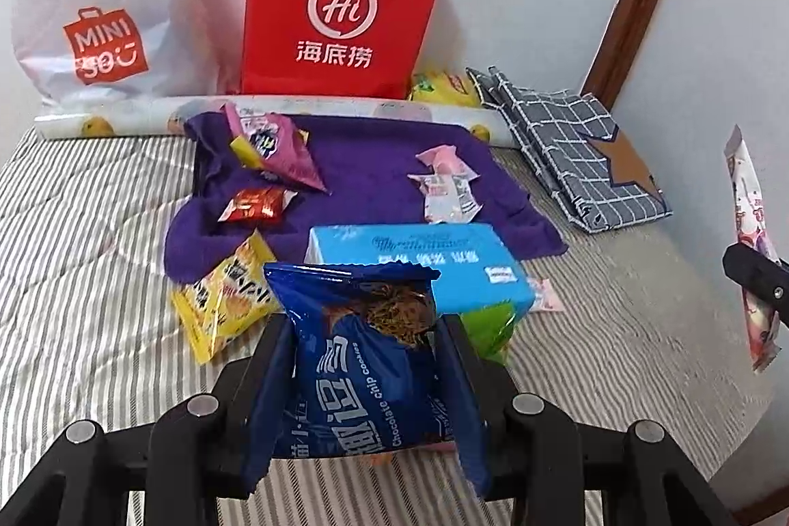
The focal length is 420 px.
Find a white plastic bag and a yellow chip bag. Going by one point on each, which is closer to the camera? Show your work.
White plastic bag: pixel (97, 3), depth ≈ 33.2 cm
Yellow chip bag: pixel (225, 298), depth ≈ 25.9 cm
Depths: 25.9 < 33.2
Closer: yellow chip bag
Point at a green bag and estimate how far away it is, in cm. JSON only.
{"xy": [490, 325], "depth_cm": 24.4}
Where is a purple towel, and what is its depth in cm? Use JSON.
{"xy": [371, 153], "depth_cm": 49.0}
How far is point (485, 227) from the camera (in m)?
0.343
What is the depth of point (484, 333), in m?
0.244
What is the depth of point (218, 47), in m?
0.496
